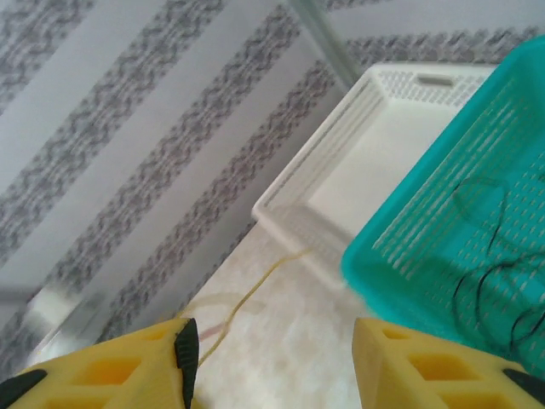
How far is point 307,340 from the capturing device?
468 millimetres

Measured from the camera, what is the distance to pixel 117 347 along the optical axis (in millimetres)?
74

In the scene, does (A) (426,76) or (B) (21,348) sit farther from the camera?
(B) (21,348)

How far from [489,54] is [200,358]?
0.643 meters

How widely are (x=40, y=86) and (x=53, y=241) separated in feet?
0.858

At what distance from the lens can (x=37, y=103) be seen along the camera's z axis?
0.505 meters

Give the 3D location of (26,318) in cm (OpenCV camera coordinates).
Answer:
(-45.5, 20.4, 61.3)

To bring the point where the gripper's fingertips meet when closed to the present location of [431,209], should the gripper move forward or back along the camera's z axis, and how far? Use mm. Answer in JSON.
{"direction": "forward", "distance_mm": 293}

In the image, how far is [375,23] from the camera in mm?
554

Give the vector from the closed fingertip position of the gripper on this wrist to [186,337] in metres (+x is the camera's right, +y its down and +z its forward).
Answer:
(-0.023, -0.002, -0.007)

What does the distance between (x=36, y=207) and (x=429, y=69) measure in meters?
0.664

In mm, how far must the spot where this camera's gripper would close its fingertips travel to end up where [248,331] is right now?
484

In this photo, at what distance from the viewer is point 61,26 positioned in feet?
1.586

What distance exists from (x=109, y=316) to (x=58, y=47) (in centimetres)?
50.7

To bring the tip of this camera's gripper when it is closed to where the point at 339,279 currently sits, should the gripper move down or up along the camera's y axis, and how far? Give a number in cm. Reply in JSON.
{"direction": "down", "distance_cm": 4.8}

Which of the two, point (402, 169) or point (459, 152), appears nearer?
point (459, 152)

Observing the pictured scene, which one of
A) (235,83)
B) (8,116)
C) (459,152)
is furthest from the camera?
(235,83)

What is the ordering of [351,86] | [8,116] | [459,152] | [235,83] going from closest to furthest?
[459,152] → [8,116] → [235,83] → [351,86]

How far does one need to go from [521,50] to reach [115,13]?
54.9cm

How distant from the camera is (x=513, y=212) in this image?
1.248 ft

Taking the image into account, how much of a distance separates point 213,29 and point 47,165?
360 mm

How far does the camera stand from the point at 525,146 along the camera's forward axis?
0.403m

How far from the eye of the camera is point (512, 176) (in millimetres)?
401

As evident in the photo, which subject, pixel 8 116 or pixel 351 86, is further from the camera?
pixel 351 86

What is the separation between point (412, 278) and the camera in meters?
0.402

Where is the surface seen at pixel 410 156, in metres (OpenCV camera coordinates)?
(0.218, -0.082, 0.526)

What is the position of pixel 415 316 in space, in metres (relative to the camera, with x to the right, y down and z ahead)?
(0.136, 0.104, 0.319)
